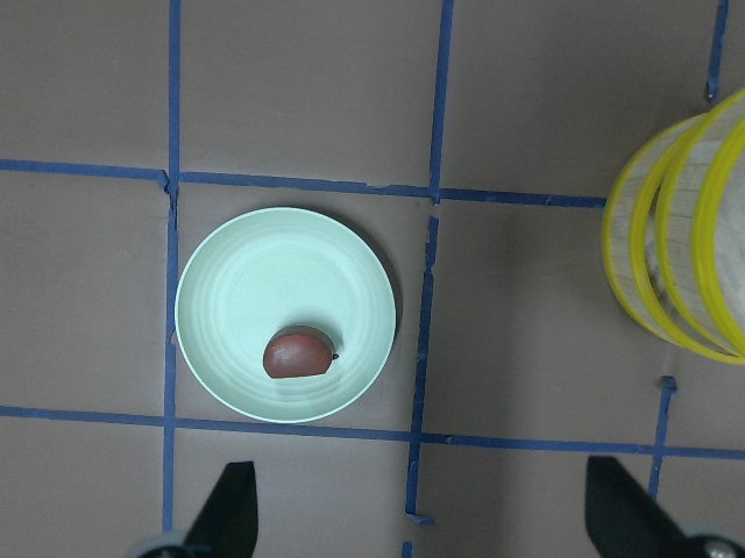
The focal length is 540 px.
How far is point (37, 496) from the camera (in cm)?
54.3
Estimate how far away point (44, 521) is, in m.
0.547
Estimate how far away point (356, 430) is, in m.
0.534
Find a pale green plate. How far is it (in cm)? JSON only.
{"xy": [277, 267], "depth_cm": 50.8}
